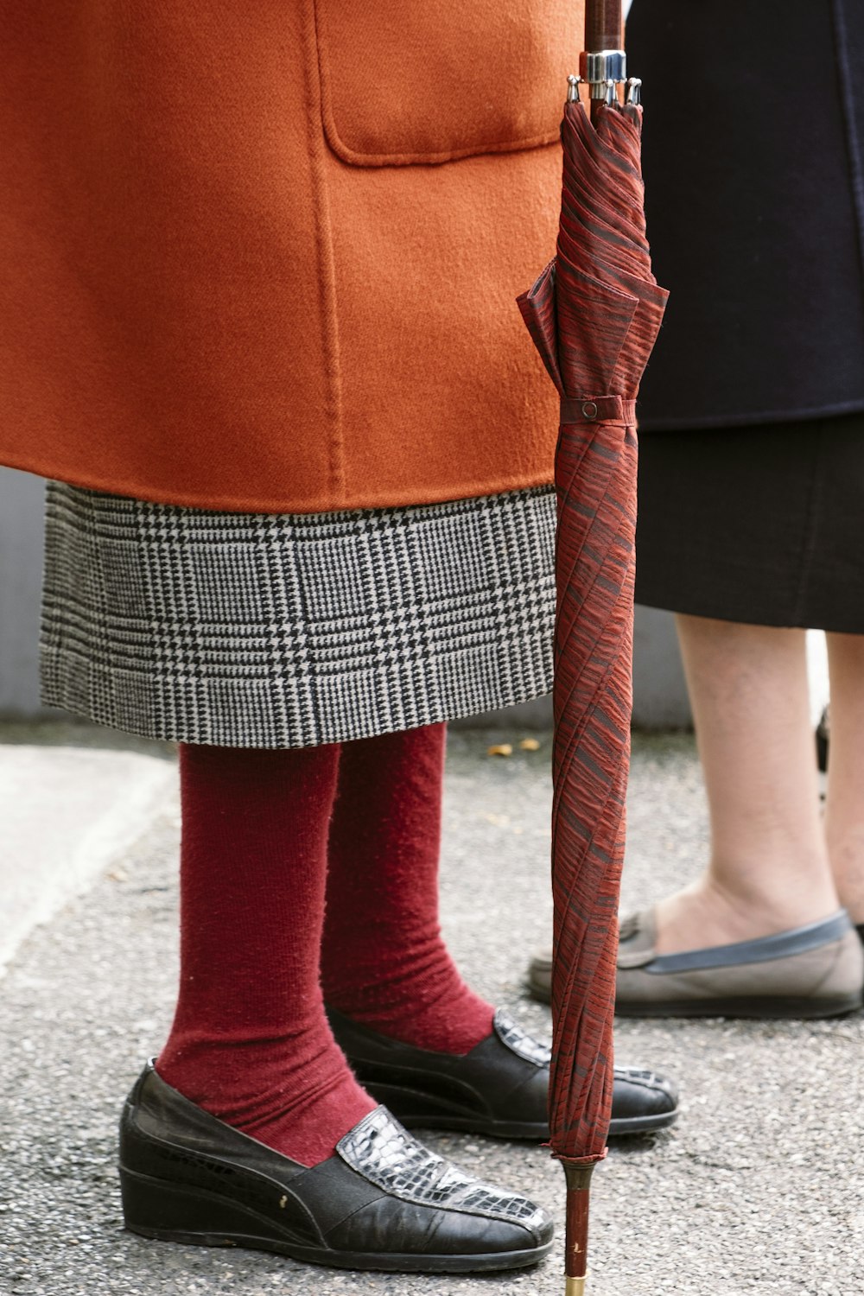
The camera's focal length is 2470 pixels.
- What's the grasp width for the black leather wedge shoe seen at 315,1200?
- 0.3 feet
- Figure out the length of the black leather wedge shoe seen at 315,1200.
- 0.8 feet
